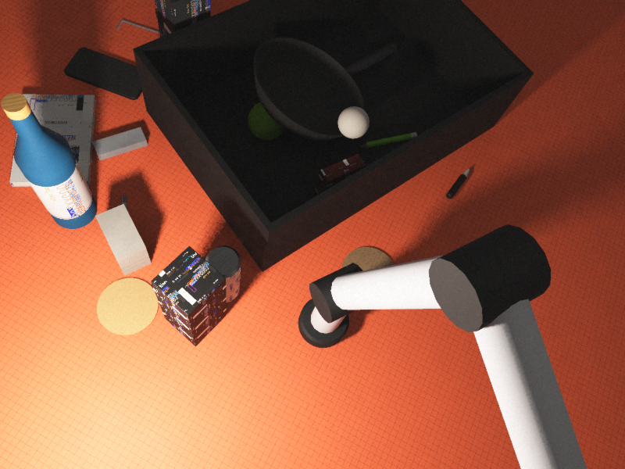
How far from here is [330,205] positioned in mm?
892

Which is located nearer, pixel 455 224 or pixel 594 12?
pixel 455 224

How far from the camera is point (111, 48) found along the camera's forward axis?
110.9 cm

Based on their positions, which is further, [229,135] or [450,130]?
[229,135]

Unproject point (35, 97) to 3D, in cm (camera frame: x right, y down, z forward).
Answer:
(-52.0, -25.7, 102.0)

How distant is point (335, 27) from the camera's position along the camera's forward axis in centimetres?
121.5

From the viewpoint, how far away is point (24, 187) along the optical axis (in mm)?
961

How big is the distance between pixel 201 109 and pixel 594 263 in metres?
0.829

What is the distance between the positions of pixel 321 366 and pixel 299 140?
1.460 ft

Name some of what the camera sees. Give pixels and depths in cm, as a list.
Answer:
- block (123, 239): 86.7 cm
- phone (105, 73): 107.3 cm
- marker (457, 184): 107.5 cm

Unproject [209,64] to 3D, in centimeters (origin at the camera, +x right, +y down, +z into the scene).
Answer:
(-19.8, -32.7, 104.7)

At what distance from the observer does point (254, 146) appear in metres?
1.059

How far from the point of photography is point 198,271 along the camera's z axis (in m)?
0.745

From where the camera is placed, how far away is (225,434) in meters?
0.842

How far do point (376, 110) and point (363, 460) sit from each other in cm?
67.8

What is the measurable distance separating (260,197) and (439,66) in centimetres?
51.2

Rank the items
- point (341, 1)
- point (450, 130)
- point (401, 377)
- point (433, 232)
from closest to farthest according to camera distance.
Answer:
point (401, 377) → point (450, 130) → point (433, 232) → point (341, 1)

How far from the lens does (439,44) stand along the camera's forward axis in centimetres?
115.8
